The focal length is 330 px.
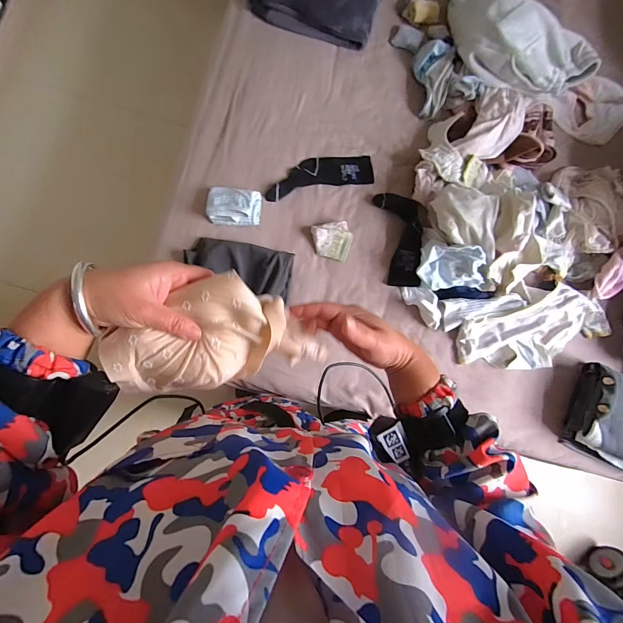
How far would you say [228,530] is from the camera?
0.544ft

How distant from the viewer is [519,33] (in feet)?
2.58

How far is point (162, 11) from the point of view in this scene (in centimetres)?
155.6

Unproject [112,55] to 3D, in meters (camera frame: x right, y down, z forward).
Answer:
(-0.909, -1.169, 1.525)

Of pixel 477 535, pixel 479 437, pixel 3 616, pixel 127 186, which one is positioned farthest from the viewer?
pixel 127 186

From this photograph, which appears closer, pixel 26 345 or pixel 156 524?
pixel 156 524

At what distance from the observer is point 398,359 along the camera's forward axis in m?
0.36

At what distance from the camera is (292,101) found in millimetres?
852

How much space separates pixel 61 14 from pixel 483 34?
167.5 cm

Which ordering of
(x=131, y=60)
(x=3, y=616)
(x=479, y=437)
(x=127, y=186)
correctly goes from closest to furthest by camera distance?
1. (x=3, y=616)
2. (x=479, y=437)
3. (x=131, y=60)
4. (x=127, y=186)

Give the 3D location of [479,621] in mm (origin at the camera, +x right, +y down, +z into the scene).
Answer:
(90, 166, 179)

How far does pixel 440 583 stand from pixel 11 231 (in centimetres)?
205.5

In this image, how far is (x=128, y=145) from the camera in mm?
1741

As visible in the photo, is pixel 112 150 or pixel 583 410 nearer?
pixel 583 410

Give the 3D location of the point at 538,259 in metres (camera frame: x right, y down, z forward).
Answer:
(0.525, -0.119, 0.772)

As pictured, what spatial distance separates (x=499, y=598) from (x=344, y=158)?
2.843ft

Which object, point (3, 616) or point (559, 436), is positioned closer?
point (3, 616)

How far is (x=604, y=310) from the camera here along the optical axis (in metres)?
0.83

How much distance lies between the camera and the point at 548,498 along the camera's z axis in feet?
5.08

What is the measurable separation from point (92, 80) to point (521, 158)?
5.946ft

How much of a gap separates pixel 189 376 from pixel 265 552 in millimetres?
197

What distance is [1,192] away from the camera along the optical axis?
148.0 centimetres

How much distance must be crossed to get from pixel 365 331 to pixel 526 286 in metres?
0.67
